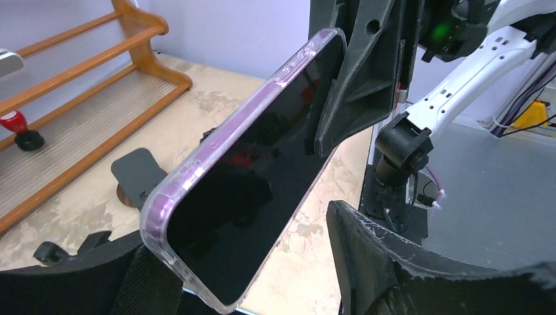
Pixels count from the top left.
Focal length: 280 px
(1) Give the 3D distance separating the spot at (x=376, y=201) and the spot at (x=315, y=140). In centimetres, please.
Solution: roughly 41.5 cm
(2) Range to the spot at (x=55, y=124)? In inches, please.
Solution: roughly 24.2 in
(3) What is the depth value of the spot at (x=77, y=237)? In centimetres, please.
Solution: roughly 45.3 cm
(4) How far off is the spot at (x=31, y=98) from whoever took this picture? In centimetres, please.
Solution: roughly 44.1 cm
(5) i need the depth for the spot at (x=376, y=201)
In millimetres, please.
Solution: roughly 531 mm
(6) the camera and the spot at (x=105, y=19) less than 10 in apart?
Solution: nope
